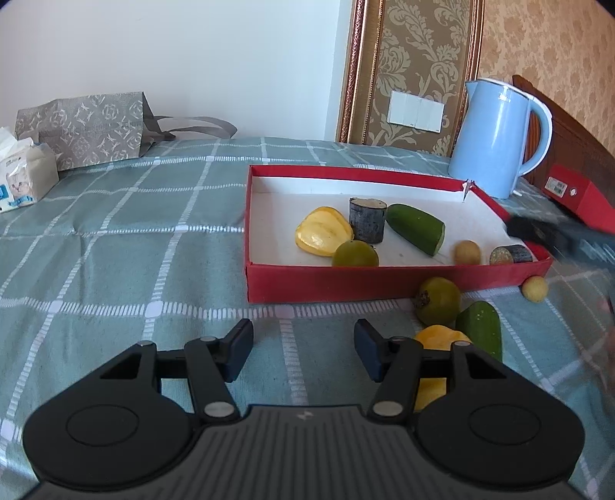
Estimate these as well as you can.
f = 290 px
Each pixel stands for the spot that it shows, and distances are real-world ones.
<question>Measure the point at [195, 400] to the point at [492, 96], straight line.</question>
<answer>Straight line: 62.5 centimeters.</answer>
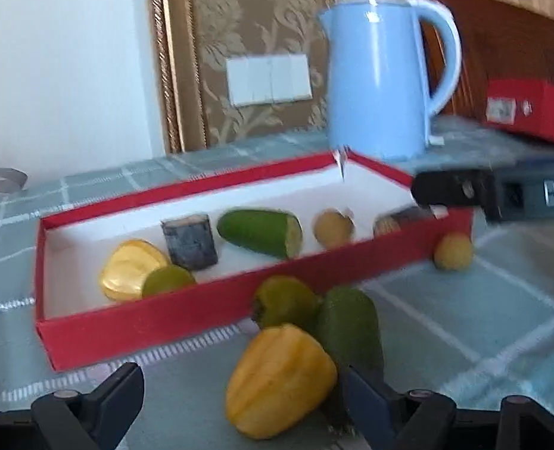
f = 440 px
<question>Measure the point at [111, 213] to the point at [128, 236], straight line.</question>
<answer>Straight line: 2.8 centimeters.</answer>
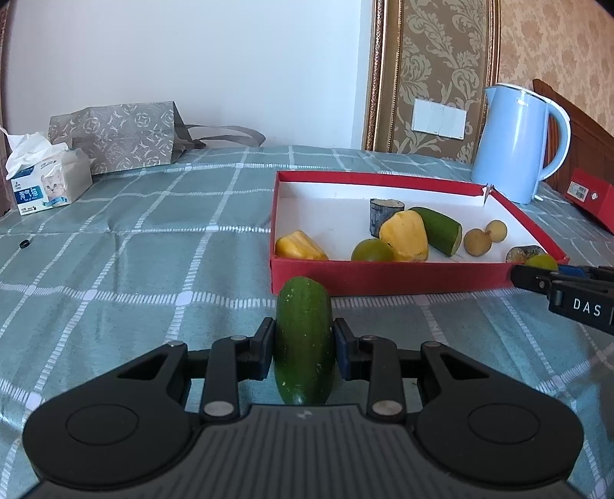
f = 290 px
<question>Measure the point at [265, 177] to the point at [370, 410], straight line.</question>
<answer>Straight line: 40.7 centimeters.</answer>
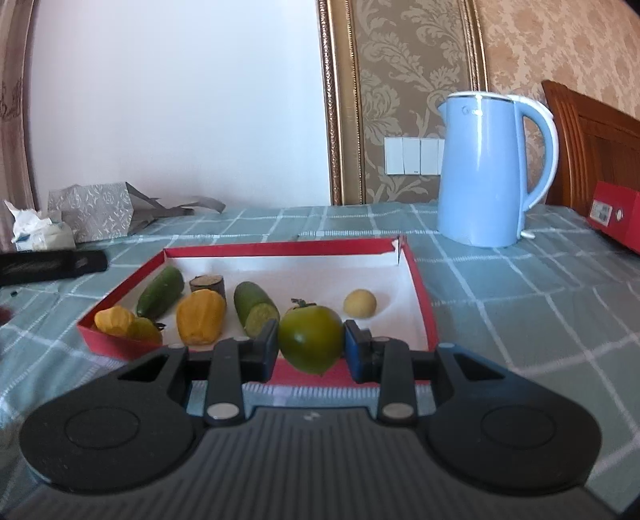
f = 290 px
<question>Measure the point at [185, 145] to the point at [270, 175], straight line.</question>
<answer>Straight line: 28.1 centimeters.</answer>
